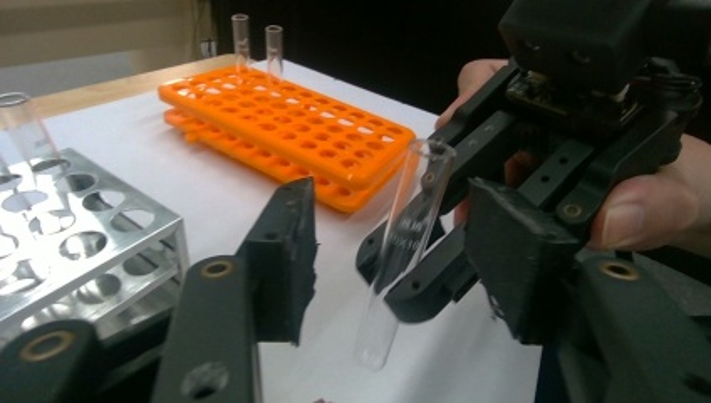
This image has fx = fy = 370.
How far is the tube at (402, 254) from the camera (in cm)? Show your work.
Actual span ≈ 1.3 cm
Opposite edges: (381, 248), (420, 259)
Span in the image = √((420 − 381)² + (259 − 248)²) = 41 px
Depth = focal length × actual span / span in the image = 370 × 1.3 / 41 = 11.7 cm
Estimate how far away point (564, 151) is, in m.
0.132
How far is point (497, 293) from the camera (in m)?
0.083
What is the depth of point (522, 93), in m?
0.146
